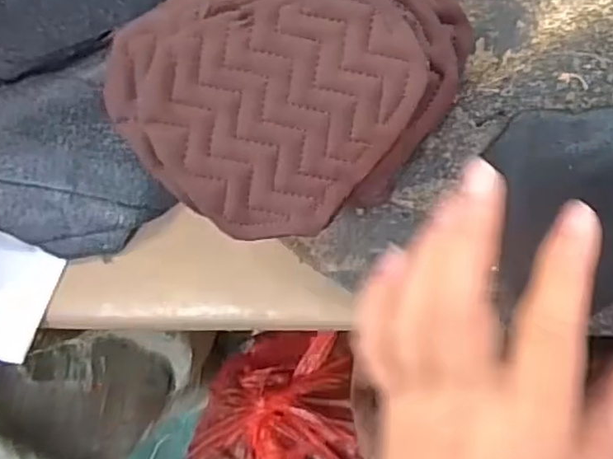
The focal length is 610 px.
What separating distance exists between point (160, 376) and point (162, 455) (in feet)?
1.144

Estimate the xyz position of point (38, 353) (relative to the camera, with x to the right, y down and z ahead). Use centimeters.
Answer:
(-29.8, 13.6, 79.9)

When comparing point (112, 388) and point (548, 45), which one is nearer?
point (548, 45)

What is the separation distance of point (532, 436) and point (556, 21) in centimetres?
16.4

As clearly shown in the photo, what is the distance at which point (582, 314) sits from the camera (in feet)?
0.623

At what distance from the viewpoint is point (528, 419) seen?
19.4cm

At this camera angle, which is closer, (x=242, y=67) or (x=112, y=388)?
(x=242, y=67)

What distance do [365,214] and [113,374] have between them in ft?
2.152

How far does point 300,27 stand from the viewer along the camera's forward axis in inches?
8.84

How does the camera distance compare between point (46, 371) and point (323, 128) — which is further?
point (46, 371)

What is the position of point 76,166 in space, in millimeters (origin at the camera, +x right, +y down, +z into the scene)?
(-107, -33, 318)

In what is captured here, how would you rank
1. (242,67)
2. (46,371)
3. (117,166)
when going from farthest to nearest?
(46,371) > (117,166) > (242,67)

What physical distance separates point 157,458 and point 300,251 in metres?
1.002

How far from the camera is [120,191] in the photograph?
32.0 cm

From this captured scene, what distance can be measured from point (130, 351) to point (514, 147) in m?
0.713

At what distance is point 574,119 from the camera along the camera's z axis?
0.785ft

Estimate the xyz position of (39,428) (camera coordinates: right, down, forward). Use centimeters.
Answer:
(-29.7, 22.2, 81.2)

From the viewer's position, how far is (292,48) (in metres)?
0.228

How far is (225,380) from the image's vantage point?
0.976 metres

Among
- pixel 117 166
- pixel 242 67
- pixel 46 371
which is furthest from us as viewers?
pixel 46 371

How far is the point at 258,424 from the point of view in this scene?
0.911 meters

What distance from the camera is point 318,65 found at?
228 mm

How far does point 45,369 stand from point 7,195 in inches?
20.89
